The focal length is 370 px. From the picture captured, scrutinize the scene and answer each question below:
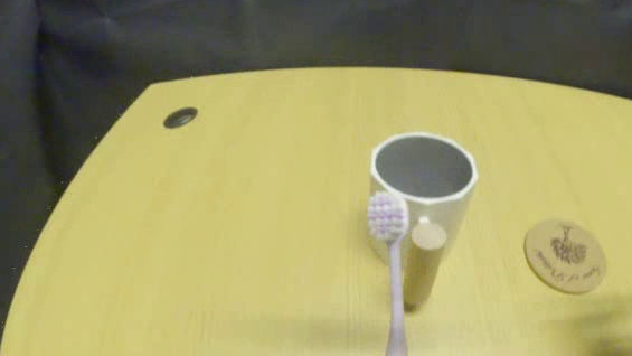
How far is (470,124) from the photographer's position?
0.454 metres

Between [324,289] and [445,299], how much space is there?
0.342 feet

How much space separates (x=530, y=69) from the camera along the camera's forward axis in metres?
0.551

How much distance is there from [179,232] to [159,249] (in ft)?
0.098

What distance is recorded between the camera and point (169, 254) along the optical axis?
33.5cm

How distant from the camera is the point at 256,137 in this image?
473 mm

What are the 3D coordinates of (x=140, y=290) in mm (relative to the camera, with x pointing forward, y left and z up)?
(304, 177, -114)

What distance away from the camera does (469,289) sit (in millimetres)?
273

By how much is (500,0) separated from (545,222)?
43.3 cm

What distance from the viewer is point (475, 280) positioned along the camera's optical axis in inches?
10.99

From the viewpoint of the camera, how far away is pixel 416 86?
0.540 meters

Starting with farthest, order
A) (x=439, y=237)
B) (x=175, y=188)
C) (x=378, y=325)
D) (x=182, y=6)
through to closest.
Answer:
(x=182, y=6)
(x=175, y=188)
(x=378, y=325)
(x=439, y=237)

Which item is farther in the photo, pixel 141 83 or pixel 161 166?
pixel 141 83

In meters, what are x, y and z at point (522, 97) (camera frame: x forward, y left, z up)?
(0.506, -0.329, 0.163)

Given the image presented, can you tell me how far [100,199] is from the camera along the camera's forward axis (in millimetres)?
421

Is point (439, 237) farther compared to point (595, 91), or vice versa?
point (595, 91)

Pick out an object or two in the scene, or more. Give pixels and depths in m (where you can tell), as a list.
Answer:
- round cork coaster (565, 256): 0.279 m
- toothbrush (394, 300)
- cup (425, 193)
- desktop (172, 300): 0.293 m

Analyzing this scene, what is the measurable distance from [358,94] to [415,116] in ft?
0.342
